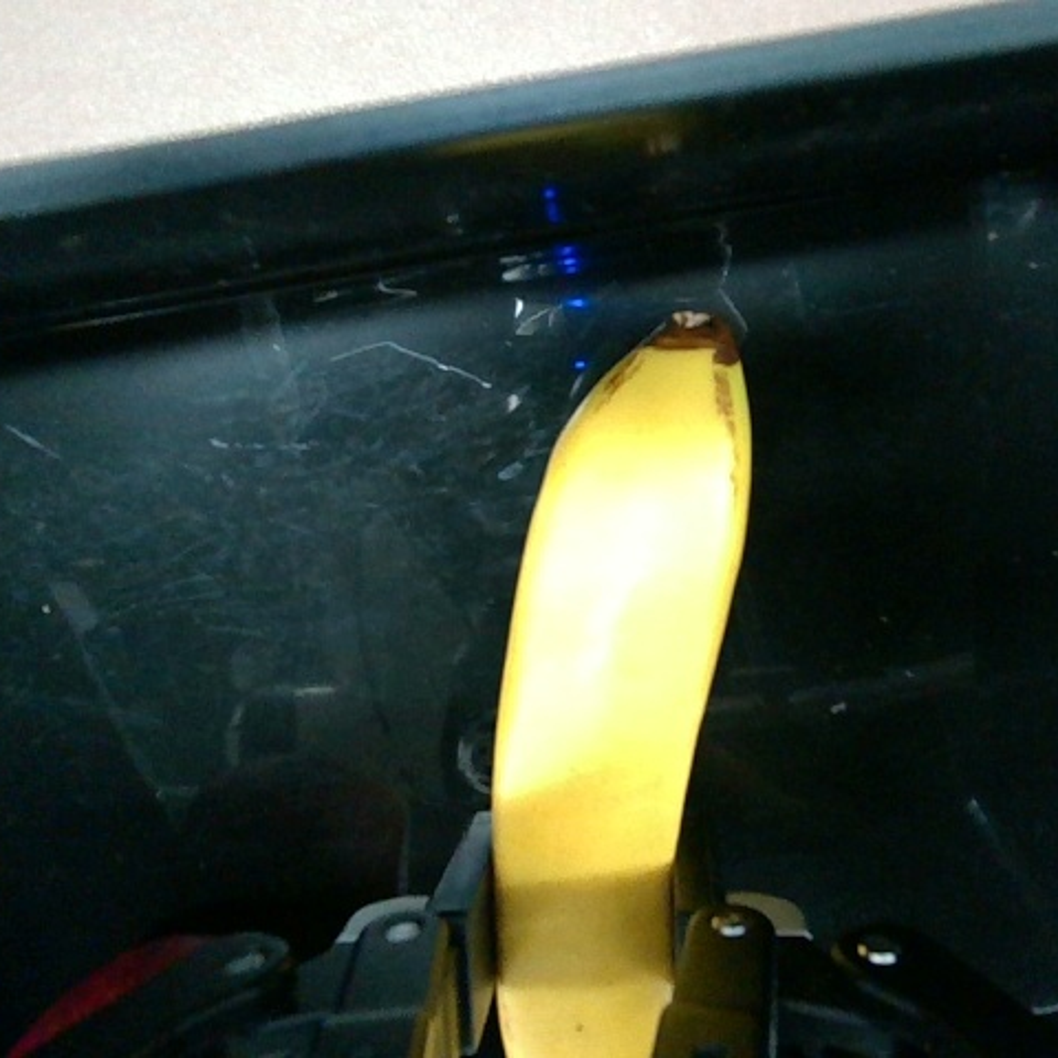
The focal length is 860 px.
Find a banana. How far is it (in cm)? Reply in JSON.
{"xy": [613, 686], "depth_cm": 12.7}
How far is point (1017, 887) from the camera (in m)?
0.220
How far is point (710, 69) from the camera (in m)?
0.074
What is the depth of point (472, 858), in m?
0.141
